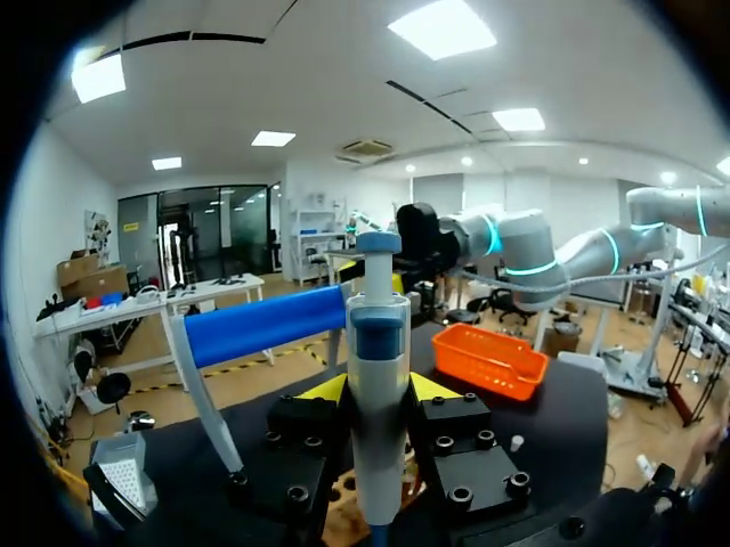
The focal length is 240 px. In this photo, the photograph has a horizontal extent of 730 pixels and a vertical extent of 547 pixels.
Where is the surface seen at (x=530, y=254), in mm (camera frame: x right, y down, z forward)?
(251, -49, 336)

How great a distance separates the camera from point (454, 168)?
4862 mm

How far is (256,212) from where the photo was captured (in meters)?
5.221

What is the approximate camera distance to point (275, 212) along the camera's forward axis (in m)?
5.574

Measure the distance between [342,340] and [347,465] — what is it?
211.8 centimetres

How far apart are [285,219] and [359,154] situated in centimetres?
201.2

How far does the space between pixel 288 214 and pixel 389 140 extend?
97.20 inches

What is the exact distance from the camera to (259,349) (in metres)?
0.305

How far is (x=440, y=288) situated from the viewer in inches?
123.23

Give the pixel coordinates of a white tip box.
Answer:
[120,472]

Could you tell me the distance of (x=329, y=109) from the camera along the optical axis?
2355mm

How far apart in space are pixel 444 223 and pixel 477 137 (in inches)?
149.05

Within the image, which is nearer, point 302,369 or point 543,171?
point 302,369

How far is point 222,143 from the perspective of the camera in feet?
8.939

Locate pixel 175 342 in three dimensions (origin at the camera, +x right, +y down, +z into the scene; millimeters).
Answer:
(-255, 73, 220)

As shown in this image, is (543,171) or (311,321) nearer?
(311,321)

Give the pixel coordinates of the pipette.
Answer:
(376,331)

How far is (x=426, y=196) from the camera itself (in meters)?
6.083

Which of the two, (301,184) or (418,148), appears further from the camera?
(301,184)
